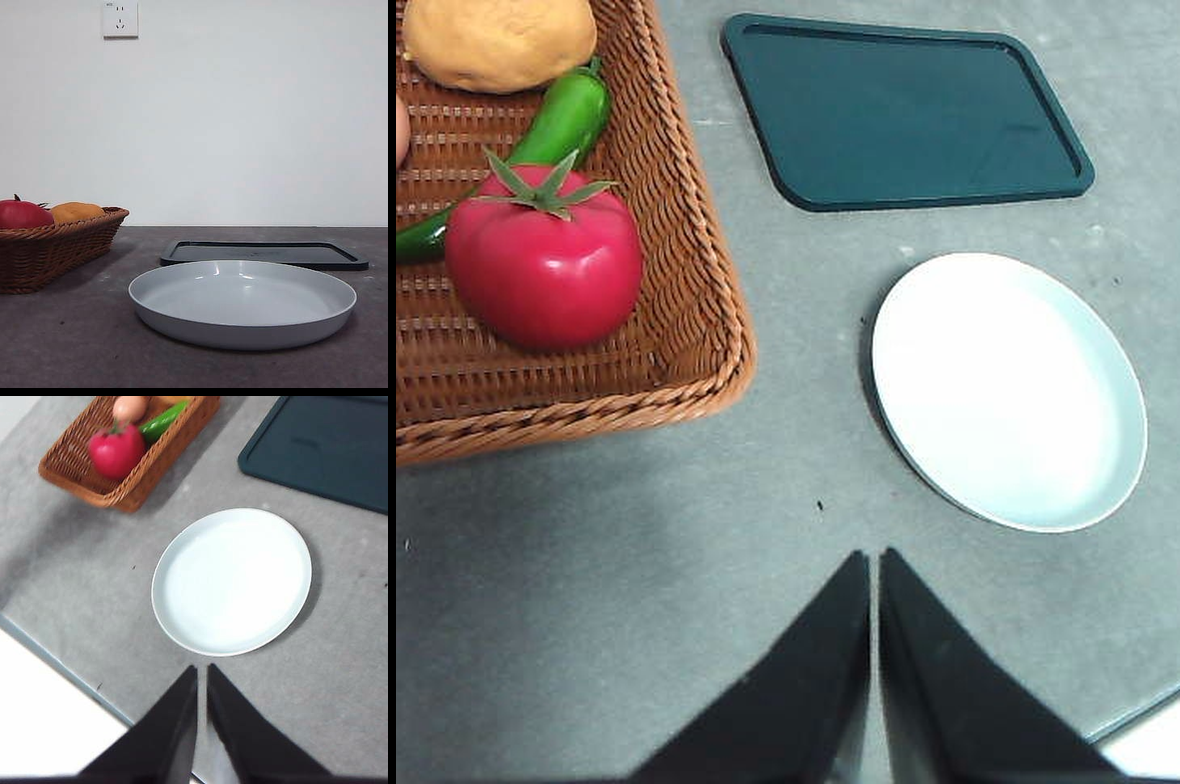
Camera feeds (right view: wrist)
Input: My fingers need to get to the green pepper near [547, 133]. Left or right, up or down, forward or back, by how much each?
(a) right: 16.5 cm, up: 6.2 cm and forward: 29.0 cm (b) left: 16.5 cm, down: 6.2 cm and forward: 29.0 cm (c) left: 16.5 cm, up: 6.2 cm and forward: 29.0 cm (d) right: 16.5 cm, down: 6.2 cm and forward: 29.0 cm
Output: c
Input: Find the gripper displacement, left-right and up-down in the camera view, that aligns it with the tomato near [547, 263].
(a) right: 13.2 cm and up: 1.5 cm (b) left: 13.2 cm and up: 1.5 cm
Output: b
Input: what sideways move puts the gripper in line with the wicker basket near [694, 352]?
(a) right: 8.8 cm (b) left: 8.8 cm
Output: b
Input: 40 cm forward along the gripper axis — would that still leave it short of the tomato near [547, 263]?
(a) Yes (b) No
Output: b
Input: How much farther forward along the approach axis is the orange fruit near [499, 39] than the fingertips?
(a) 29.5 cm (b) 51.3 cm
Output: a
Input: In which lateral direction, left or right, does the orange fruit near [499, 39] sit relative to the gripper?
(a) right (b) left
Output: b
